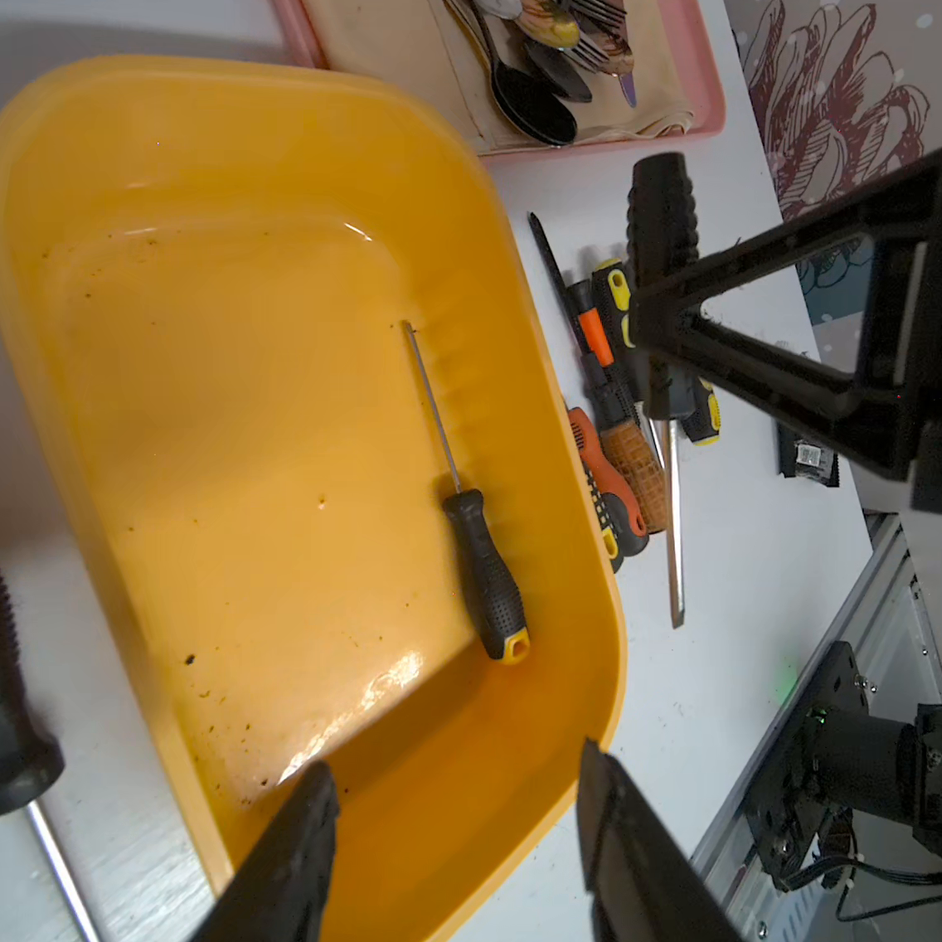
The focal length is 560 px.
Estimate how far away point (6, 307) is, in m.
0.119
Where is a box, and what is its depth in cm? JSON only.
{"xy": [356, 550], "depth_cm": 22.7}
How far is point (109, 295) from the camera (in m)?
0.185
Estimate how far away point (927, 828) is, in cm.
35.3
